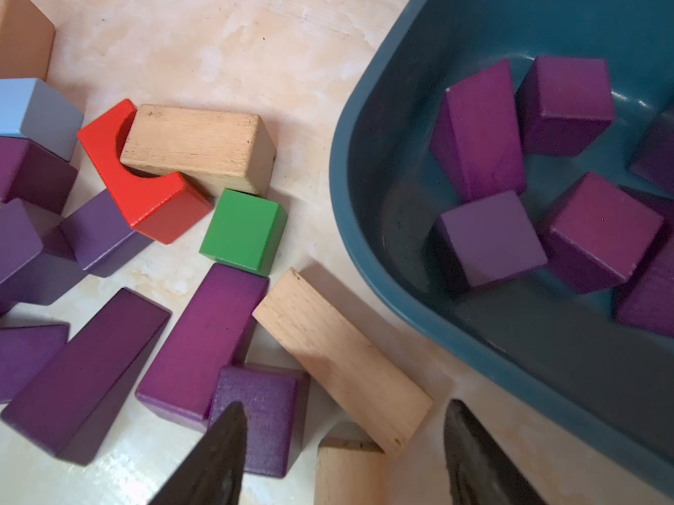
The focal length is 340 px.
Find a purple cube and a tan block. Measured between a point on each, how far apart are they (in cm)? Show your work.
Purple cube: pixel (268, 407), depth ≈ 11.9 cm
Tan block: pixel (350, 492), depth ≈ 12.1 cm
Difference across the image ≈ 4.1 cm
Depth difference = 12.1 - 11.9 = 0.2 cm
Straight-line distance = √(difference across the image² + depth difference²) = √(4.1² + 0.2²) = 4.1 cm
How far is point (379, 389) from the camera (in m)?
0.131
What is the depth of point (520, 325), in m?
0.146
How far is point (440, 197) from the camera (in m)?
0.167
